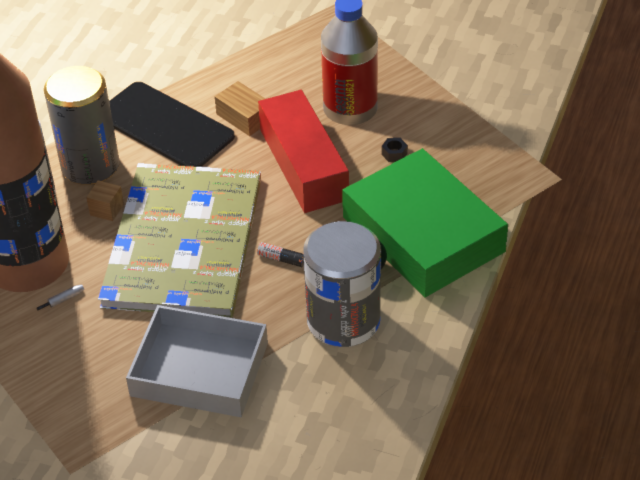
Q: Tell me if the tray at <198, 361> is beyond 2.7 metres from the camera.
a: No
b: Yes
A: a
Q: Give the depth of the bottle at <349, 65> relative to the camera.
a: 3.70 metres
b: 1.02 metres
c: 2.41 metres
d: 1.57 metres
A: d
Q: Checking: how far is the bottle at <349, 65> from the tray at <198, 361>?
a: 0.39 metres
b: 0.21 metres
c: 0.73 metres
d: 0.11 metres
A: a
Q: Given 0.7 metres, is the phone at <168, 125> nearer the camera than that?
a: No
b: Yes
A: a
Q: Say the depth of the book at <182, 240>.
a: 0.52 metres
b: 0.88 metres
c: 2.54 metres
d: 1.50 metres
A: d
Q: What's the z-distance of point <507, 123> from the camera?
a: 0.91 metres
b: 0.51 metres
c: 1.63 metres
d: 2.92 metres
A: c
